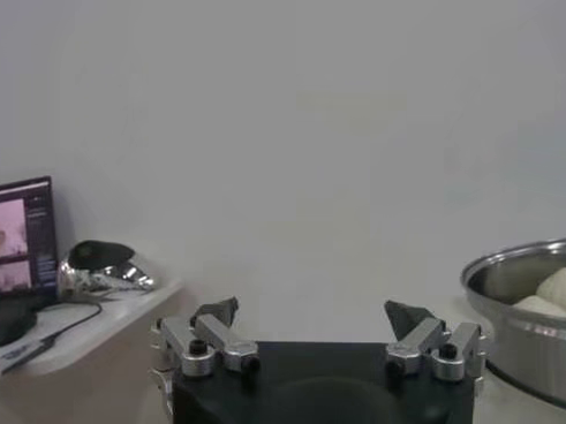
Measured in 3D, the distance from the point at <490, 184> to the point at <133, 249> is 68.5 centimeters.
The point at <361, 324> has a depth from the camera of 73.2 centimeters.
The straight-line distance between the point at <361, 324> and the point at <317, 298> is 9.8 centimeters.
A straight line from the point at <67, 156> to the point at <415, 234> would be 74.7 centimeters long.
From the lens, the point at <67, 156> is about 83.8 centimeters away.
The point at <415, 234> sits 70.8 centimeters from the camera.
